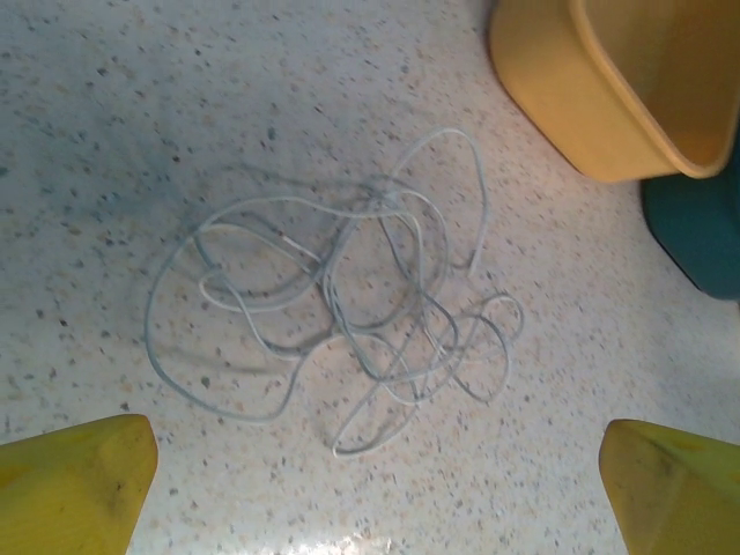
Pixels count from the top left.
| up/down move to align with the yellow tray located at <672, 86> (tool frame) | up: 4.9 cm |
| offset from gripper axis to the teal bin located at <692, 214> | right: 21.0 cm, then down: 2.5 cm |
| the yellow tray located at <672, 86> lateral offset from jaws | right: 21.2 cm |
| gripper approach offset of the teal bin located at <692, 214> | 22.0 cm |
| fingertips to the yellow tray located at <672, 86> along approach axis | 28.6 cm |
